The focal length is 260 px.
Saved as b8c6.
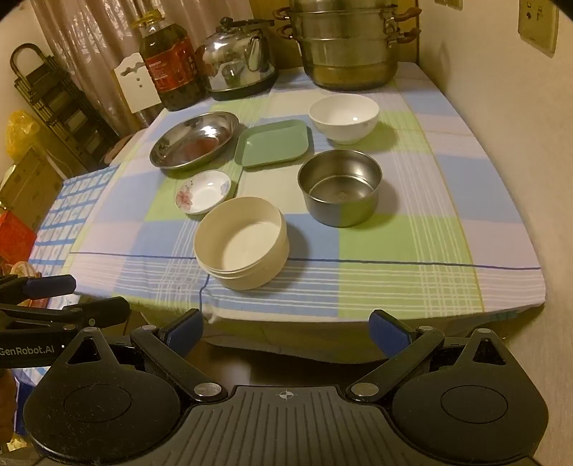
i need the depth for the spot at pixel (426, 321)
~26.4 cm.
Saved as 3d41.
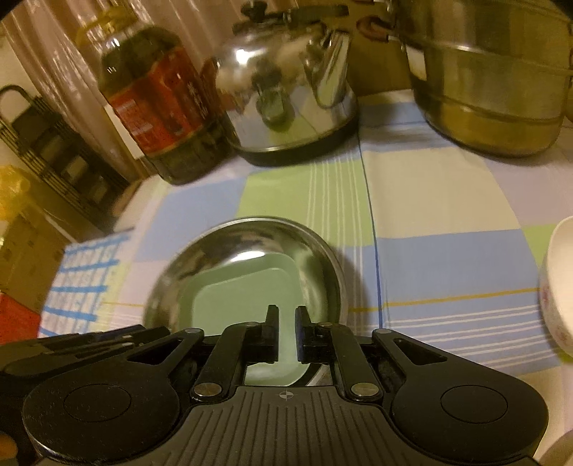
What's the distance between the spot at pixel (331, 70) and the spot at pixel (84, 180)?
~218.0 cm.
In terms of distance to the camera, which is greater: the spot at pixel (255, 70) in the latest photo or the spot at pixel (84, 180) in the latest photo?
The spot at pixel (84, 180) in the latest photo.
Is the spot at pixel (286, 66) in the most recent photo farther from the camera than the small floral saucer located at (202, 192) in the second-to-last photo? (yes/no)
No.
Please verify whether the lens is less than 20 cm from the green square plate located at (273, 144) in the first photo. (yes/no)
No.
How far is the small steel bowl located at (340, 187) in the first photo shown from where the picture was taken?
~39.3 cm.
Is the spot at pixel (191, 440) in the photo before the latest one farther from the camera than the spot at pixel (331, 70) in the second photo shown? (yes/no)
No.
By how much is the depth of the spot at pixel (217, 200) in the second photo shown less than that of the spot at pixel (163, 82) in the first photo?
24.7 cm.
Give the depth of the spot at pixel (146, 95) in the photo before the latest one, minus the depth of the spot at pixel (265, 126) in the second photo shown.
102.4 cm.
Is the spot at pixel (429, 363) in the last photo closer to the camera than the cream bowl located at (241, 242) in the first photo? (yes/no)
Yes.
